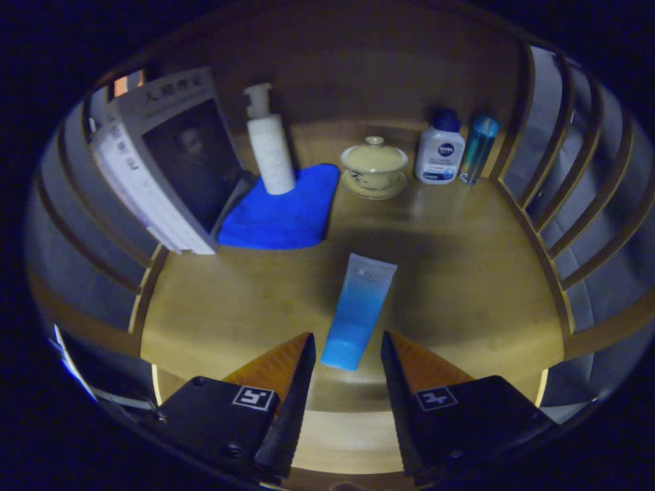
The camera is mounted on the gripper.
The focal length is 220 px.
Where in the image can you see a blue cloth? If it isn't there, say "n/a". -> (280, 215)
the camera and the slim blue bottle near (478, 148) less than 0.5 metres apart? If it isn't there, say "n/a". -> Yes.
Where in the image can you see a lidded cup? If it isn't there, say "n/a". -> (374, 164)
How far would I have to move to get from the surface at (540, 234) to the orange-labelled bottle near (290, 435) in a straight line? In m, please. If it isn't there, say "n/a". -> n/a
